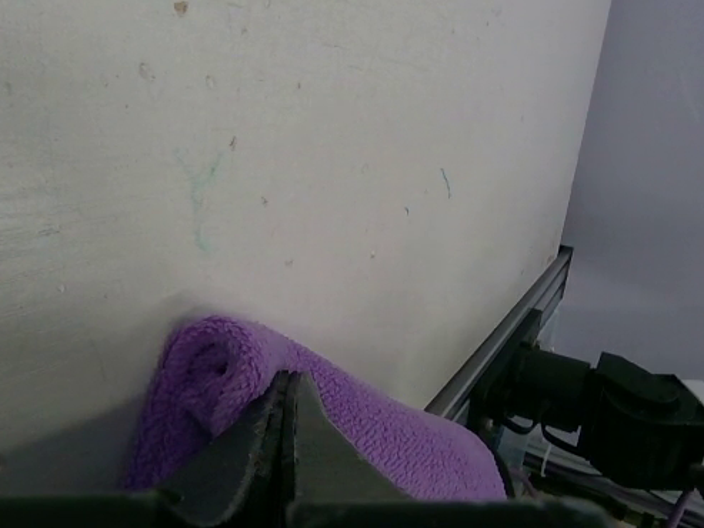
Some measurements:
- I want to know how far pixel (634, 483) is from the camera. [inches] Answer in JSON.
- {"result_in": 16.7}
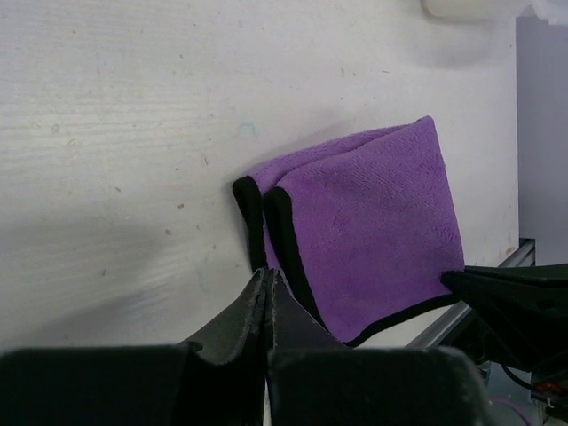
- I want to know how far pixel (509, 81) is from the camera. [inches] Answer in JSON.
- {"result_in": 21.1}
